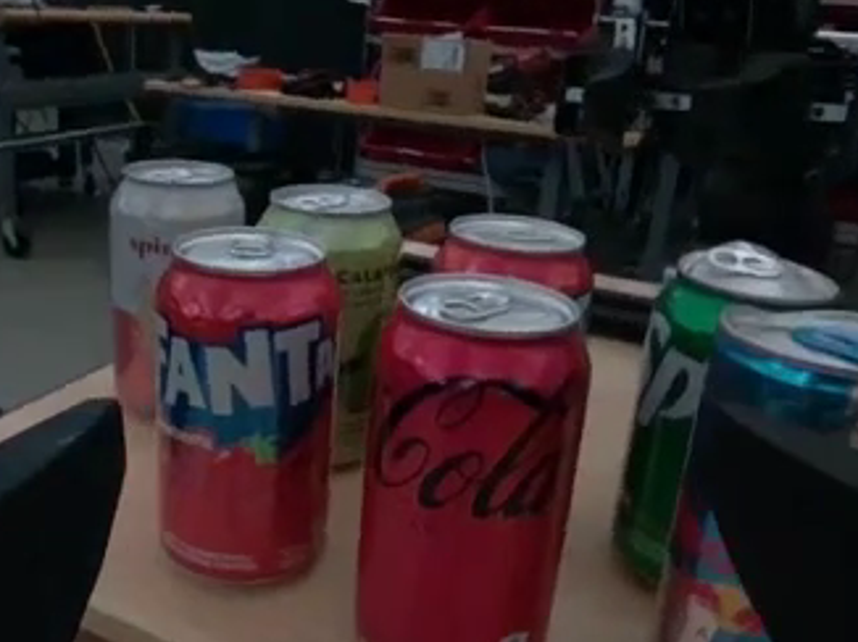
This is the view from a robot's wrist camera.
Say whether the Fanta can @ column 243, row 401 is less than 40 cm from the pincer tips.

Yes.

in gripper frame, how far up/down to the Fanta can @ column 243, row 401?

Down 7.3 cm.

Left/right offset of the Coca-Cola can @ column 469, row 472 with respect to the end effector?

Right 2.4 cm.

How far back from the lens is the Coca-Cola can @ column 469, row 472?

23.8 cm.

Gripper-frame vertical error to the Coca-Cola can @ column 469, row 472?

Down 7.2 cm.

